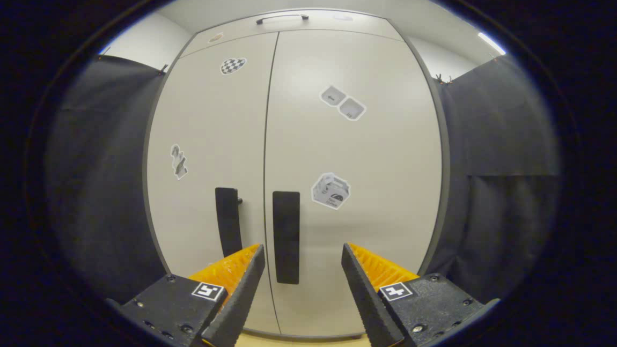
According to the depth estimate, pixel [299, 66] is 218 millimeters from the camera.
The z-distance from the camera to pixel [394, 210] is 211 millimeters.
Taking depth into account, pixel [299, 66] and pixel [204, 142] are 196 millimeters apart.
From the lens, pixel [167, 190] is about 221 millimeters away.
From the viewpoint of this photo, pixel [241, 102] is 221 millimeters away.
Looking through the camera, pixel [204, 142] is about 220 millimeters away.
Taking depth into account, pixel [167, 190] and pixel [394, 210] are 362 millimeters apart.
